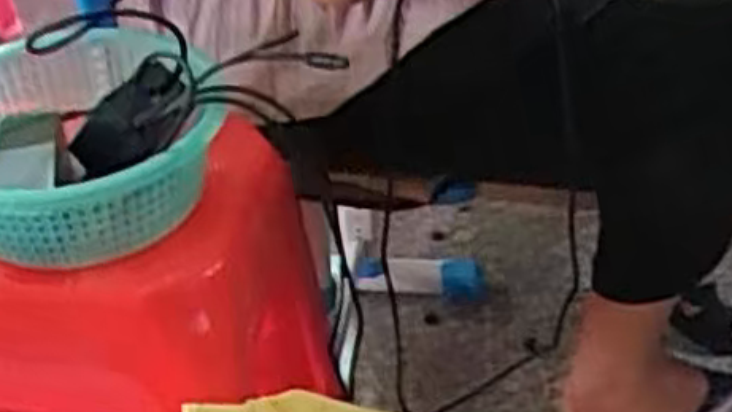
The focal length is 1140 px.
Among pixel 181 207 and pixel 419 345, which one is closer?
pixel 181 207

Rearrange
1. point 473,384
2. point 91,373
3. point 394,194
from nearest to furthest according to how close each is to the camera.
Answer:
point 91,373
point 394,194
point 473,384

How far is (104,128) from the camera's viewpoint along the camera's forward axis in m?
0.921

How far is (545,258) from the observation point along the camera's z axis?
1.640 meters

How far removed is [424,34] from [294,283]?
31.1cm

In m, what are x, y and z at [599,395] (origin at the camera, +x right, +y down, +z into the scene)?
(0.249, 0.202, 1.216)

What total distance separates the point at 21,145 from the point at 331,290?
423mm

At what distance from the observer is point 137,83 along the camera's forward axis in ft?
2.951

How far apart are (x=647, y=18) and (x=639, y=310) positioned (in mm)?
389

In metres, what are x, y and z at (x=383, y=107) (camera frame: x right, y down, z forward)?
(0.015, -0.086, 1.004)

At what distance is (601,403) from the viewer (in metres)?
1.217

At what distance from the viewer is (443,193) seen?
3.527 ft

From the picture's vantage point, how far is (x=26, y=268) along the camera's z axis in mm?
846

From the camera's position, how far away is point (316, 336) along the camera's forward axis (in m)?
1.231

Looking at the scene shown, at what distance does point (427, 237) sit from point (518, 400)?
0.376m

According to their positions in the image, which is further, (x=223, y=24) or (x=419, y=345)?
(x=419, y=345)

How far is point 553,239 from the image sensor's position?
5.490 ft

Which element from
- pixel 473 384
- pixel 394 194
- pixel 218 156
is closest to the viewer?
pixel 218 156

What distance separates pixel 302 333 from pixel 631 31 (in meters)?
0.507

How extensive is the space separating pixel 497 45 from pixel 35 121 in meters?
0.394

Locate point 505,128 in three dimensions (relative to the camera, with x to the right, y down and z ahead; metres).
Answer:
(0.124, -0.069, 1.014)

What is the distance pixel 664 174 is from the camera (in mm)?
1046
